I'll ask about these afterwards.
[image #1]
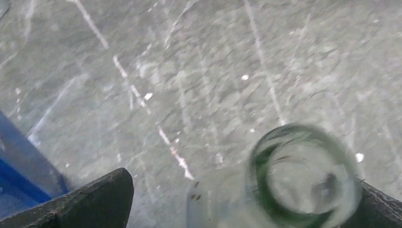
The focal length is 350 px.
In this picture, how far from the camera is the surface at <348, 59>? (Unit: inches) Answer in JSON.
{"estimate_in": 16.8}
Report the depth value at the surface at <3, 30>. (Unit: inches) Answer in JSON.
{"estimate_in": 16.1}
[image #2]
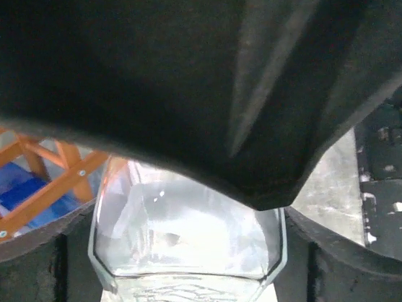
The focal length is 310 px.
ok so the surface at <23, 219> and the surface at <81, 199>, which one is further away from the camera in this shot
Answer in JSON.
{"estimate": "surface at <81, 199>"}
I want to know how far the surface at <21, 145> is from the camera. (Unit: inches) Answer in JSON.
{"estimate_in": 16.6}
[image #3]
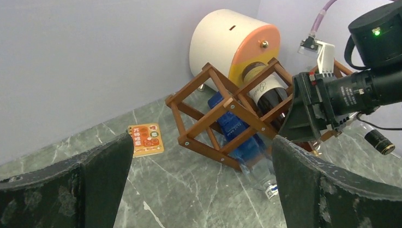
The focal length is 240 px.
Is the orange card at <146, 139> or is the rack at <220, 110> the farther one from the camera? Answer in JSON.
{"estimate": "orange card"}
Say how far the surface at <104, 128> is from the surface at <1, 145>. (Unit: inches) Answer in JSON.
{"estimate_in": 8.3}
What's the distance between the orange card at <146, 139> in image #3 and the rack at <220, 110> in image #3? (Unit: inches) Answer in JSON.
{"estimate_in": 10.8}
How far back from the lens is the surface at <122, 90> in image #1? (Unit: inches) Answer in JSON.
{"estimate_in": 15.2}
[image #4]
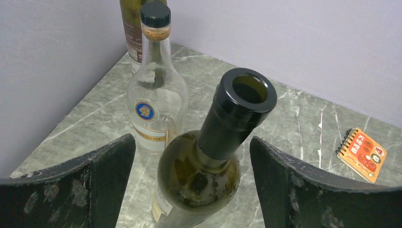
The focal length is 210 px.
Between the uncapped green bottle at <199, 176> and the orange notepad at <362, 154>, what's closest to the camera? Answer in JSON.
{"estimate": "uncapped green bottle"}
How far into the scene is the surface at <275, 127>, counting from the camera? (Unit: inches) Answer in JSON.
{"estimate_in": 17.7}
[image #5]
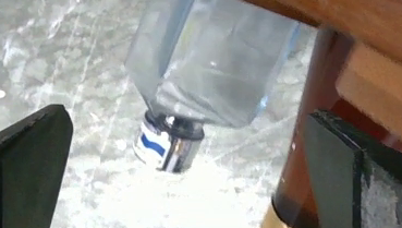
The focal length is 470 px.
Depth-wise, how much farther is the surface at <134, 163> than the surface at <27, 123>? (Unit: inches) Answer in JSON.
{"estimate_in": 8.9}
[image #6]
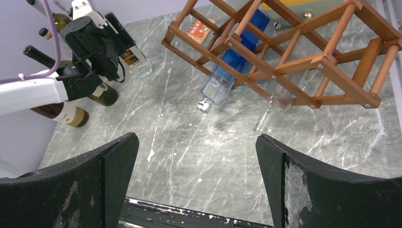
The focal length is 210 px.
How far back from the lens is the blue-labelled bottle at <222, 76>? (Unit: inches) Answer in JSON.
{"estimate_in": 20.3}
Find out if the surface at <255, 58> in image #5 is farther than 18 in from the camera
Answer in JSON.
{"estimate": false}
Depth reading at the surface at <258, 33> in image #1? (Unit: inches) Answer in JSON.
{"estimate_in": 17.2}
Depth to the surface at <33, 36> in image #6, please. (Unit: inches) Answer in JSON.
{"estimate_in": 31.2}
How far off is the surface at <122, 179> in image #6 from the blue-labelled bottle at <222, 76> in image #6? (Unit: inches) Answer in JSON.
{"estimate_in": 16.7}
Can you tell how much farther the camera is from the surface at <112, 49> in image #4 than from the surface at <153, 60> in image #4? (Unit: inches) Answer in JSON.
{"estimate_in": 10.5}
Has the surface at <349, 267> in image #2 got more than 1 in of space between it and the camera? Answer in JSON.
{"estimate": true}
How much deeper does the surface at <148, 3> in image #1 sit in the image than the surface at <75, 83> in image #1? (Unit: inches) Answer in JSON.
{"estimate_in": 2.3}
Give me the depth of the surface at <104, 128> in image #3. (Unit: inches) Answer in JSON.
{"estimate_in": 25.1}
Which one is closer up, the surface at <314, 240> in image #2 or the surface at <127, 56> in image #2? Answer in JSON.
{"estimate": "surface at <127, 56> in image #2"}
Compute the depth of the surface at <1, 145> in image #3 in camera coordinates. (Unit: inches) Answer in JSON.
{"estimate_in": 20.5}
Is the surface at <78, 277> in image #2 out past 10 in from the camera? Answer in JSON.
{"estimate": false}
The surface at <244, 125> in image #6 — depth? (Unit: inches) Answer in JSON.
{"estimate_in": 21.2}
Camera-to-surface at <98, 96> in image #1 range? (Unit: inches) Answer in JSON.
{"estimate_in": 15.0}
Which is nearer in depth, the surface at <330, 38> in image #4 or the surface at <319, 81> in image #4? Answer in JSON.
{"estimate": "surface at <330, 38> in image #4"}
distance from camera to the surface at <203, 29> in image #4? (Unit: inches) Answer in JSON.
{"estimate_in": 19.9}
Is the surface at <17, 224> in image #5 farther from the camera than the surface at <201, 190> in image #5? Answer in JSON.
{"estimate": false}
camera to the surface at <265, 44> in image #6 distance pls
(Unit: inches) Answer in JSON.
{"estimate_in": 19.9}
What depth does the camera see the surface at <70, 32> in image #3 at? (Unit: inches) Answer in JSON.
{"estimate_in": 19.4}
